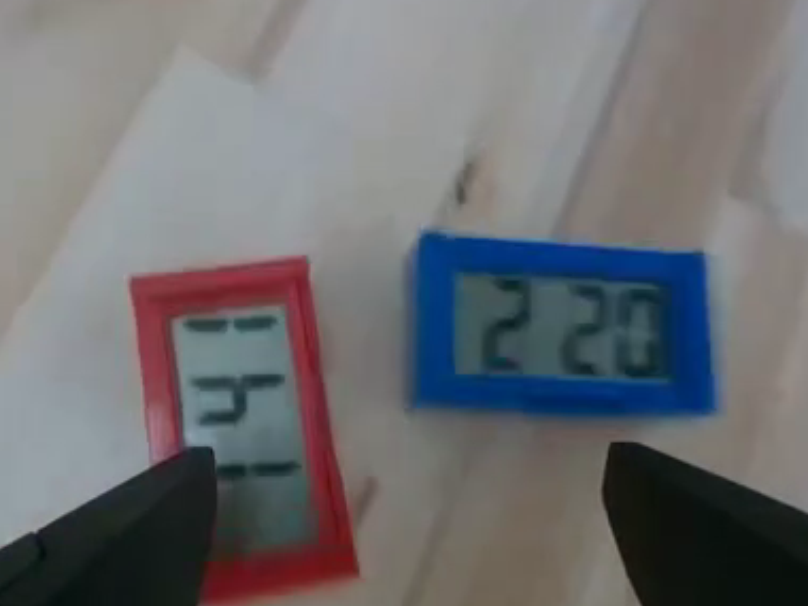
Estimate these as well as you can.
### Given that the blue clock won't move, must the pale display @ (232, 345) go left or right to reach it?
right

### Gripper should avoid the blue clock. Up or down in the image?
down

